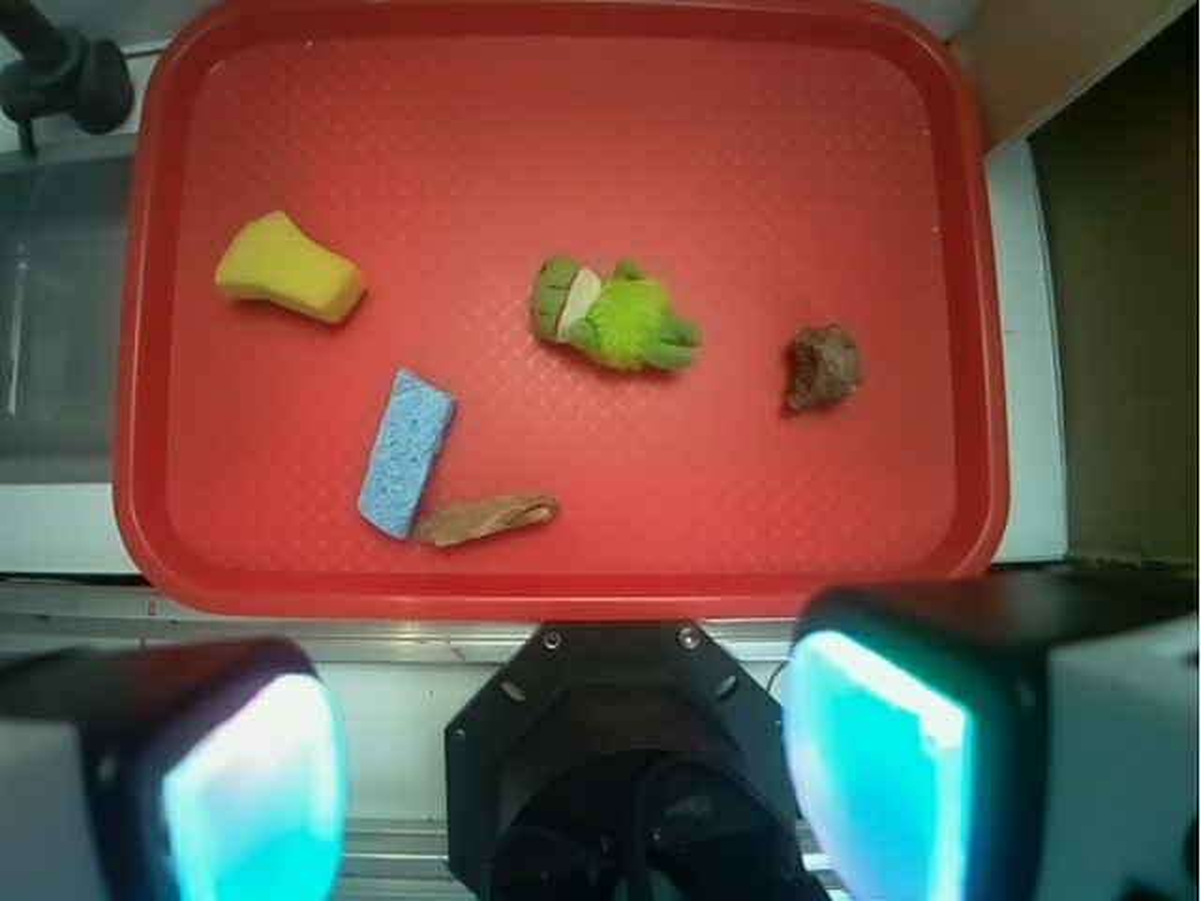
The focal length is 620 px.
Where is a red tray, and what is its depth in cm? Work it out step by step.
Position in the image: (565, 584)
Opposite edges: (124, 310), (995, 310)
Span in the image = 995 - 124 = 871 px
Physical span ~ 40.5 cm
Depth = focal length * physical span / span in the image = 620 * 40.5 / 871 = 28.8 cm
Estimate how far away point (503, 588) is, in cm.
27.3
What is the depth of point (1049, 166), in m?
0.289
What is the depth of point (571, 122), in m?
0.293
